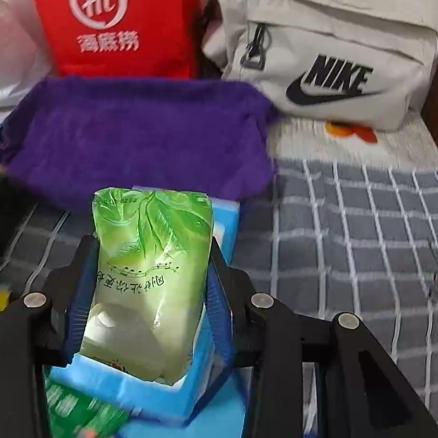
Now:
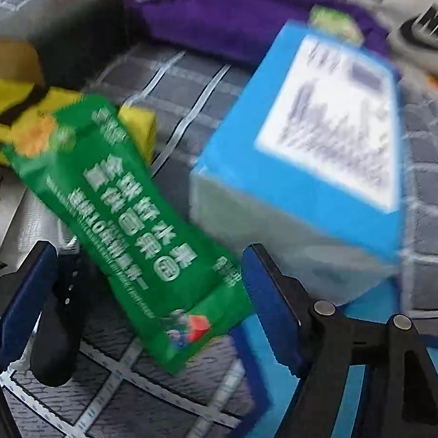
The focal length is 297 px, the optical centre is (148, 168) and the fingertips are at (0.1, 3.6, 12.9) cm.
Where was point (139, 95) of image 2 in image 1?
[37, 269]
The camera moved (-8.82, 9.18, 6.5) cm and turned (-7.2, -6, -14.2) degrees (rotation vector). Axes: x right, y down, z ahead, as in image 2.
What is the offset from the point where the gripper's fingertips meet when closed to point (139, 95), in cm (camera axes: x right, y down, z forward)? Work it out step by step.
In image 1: (37, 269)
Lens distortion: too large to triangulate
Depth by eye ≈ 21.5 cm
Right of the camera = (x − centre x) × depth ÷ focal length = (139 − 148) × 21.5 ÷ 297 = -0.7 cm
Down from the camera = (y − centre y) × depth ÷ focal length = (95 − 168) × 21.5 ÷ 297 = -5.3 cm
Offset = (right, down, depth) − fingertips = (-0.7, -5.3, 21.5) − (0.1, 3.6, 12.9) = (-0.8, -8.9, 8.6) cm
Would the fingertips close on that exact spot? no
